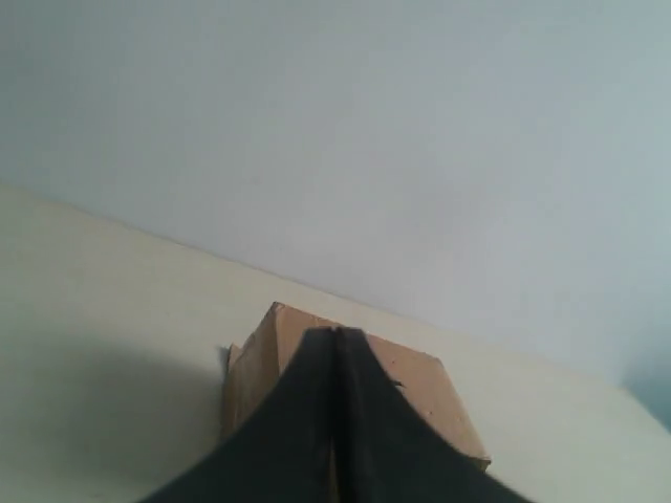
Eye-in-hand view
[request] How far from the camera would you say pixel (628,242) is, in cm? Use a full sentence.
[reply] Pixel (628,242) has a depth from the camera of 85.1 centimetres.
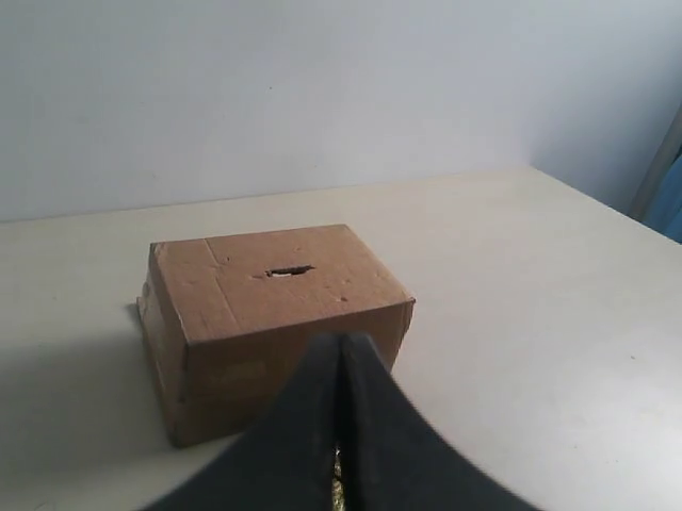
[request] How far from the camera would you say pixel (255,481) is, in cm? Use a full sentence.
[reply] Pixel (255,481) has a depth from the camera of 6.4 centimetres.
